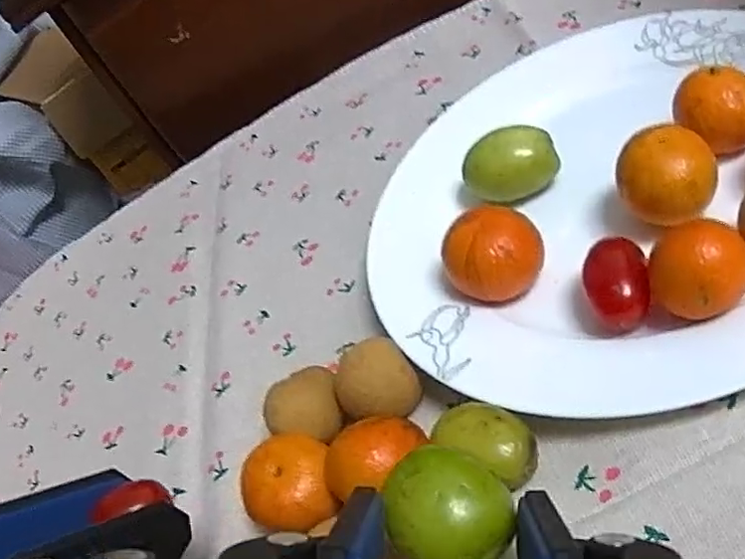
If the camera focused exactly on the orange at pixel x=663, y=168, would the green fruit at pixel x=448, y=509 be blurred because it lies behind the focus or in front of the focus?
in front of the focus
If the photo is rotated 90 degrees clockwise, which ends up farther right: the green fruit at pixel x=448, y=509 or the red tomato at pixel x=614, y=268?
the red tomato
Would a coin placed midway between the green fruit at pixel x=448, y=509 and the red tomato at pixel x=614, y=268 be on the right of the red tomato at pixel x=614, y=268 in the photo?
no
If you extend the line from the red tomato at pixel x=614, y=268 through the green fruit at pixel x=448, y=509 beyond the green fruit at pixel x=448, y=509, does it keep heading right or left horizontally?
left
